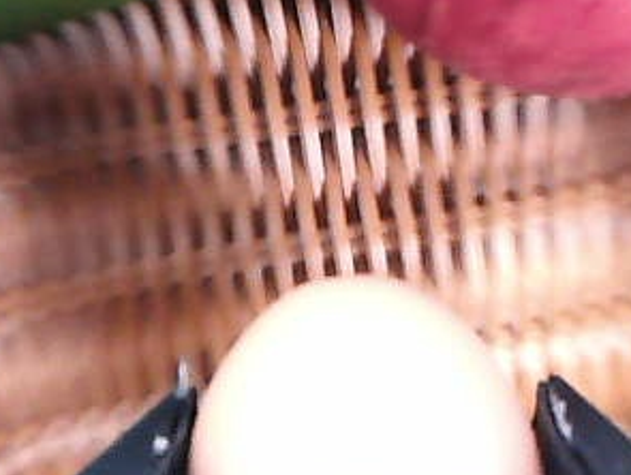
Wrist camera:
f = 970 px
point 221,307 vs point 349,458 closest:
Point 349,458
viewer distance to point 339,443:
9.9 centimetres
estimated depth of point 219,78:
15.9 centimetres
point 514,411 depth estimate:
11.0 centimetres
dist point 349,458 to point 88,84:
8.6 centimetres
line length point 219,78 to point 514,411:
7.7 centimetres
